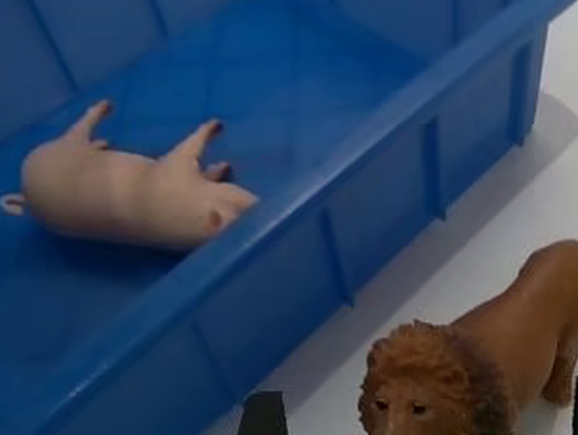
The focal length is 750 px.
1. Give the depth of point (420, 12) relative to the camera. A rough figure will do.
301 mm
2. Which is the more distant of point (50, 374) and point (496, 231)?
Point (496, 231)
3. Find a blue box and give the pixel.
(376, 140)
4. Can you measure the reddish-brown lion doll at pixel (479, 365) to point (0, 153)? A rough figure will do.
228 mm
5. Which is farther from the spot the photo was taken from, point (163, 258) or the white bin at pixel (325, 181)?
No white bin in this image
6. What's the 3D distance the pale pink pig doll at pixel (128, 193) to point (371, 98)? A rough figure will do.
109 mm
